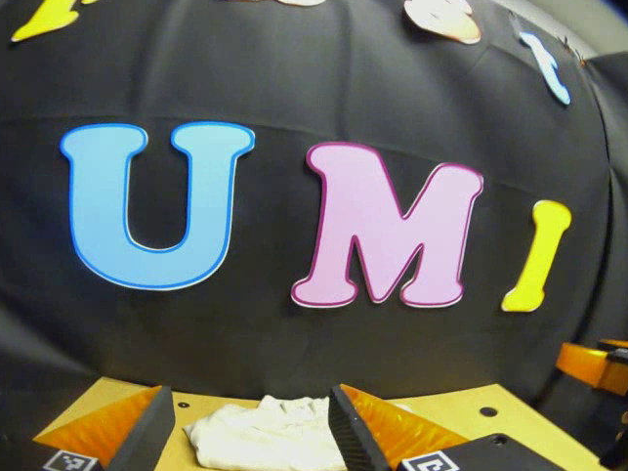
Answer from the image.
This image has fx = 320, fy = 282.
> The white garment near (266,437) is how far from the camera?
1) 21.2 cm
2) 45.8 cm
2)
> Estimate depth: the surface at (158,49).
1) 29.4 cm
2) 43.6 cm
2)
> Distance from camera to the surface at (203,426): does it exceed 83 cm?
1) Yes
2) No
2)
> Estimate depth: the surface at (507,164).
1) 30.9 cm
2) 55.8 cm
2)
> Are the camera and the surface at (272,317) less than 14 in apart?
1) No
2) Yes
1)
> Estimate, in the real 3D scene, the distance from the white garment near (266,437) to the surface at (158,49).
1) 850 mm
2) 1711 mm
1)
